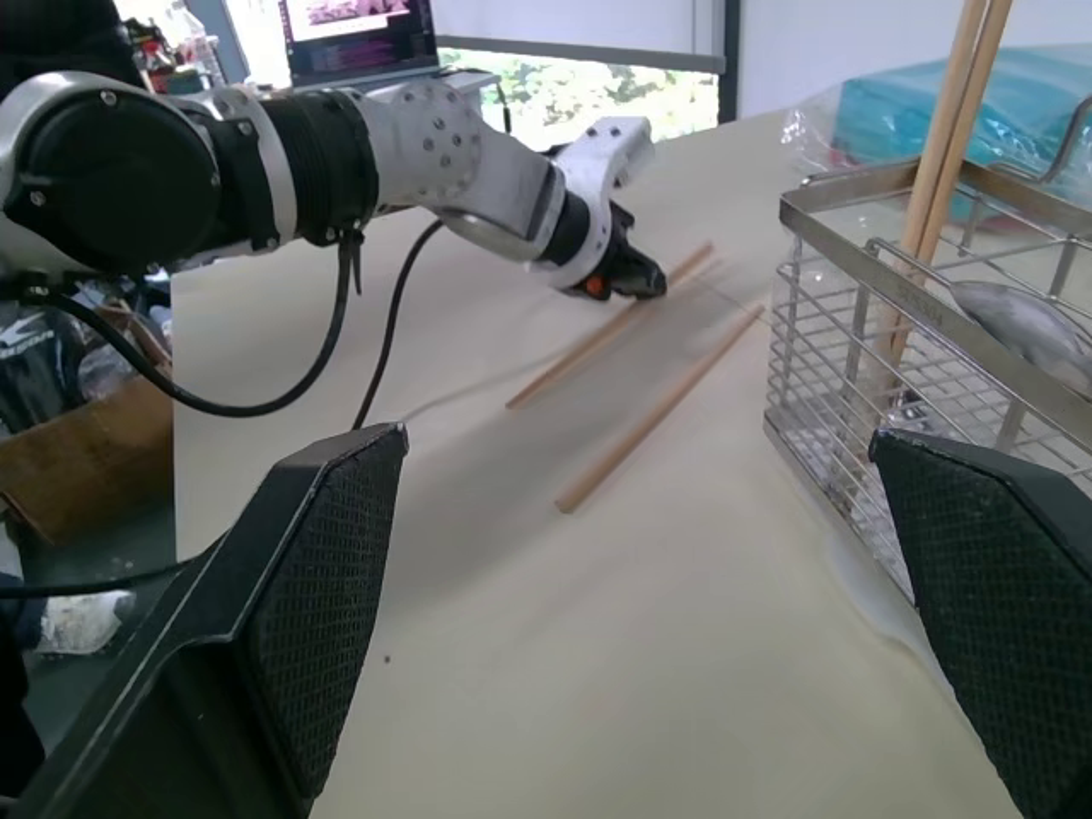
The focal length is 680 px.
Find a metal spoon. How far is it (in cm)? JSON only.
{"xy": [1019, 326], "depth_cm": 18.2}
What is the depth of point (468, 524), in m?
0.336
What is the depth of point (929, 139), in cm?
27.4
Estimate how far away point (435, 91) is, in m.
0.317
